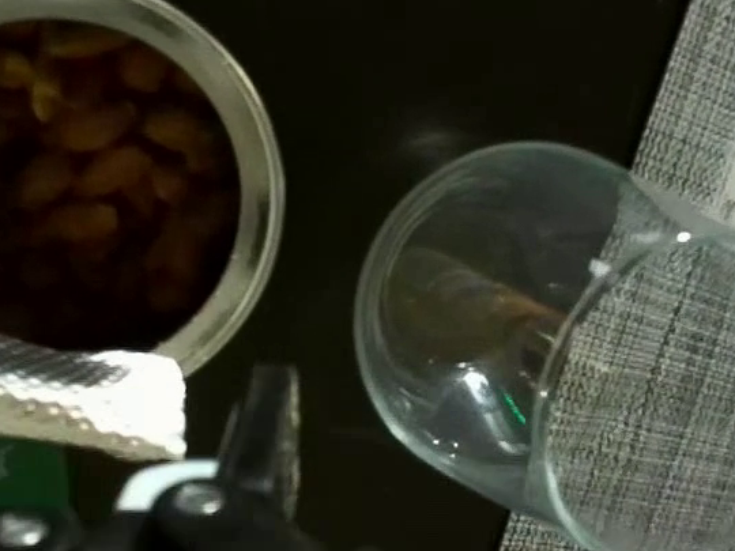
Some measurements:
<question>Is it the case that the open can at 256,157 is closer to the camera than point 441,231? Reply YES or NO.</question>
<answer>YES</answer>
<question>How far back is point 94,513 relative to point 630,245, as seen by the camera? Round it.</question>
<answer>6 centimetres</answer>
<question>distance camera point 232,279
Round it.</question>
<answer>21 centimetres</answer>
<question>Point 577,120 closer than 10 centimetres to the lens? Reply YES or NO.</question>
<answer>NO</answer>
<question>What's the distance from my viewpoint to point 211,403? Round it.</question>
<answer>27 centimetres</answer>
